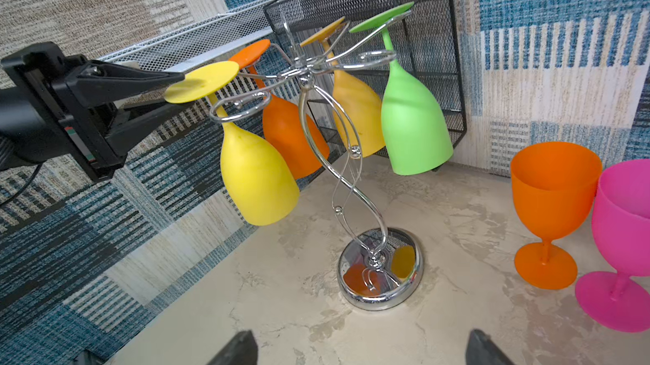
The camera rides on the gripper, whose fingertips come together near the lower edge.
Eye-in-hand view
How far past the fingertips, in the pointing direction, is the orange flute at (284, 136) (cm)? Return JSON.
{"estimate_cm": 31.7}
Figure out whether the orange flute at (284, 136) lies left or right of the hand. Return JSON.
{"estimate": "left"}
